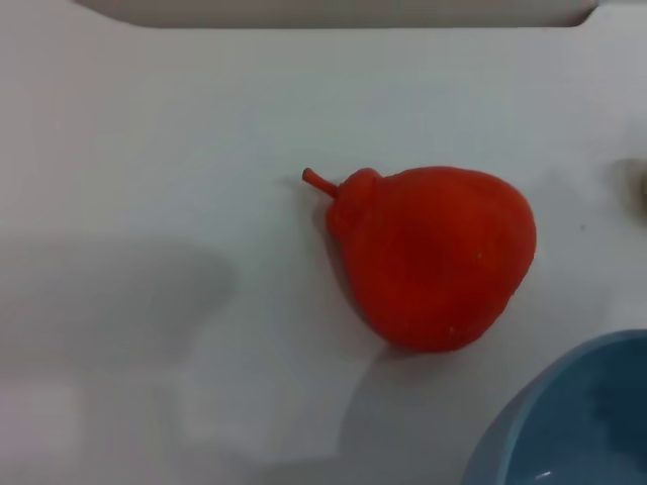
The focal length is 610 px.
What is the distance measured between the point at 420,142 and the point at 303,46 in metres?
0.081

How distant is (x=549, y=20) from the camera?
1.483 ft

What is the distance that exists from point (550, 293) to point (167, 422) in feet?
0.660

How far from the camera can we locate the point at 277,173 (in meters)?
0.289

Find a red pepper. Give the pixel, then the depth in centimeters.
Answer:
[435,255], 23.7 centimeters

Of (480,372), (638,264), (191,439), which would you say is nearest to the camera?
(191,439)

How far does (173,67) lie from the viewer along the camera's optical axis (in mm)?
296

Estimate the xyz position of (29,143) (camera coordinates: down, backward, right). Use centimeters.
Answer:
(-4.1, -25.2, -11.6)

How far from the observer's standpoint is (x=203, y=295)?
24.9cm

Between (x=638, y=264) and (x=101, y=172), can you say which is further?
(x=638, y=264)

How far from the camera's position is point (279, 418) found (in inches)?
9.38

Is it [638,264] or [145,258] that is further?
[638,264]

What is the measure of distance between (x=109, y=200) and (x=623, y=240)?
10.99 inches

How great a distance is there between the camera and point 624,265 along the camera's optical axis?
34.6 centimetres

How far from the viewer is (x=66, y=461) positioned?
0.675 ft

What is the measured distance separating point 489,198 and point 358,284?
0.063m

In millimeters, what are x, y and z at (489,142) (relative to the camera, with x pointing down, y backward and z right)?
(-58, -351, 98)

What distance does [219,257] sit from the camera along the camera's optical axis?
10.21 inches
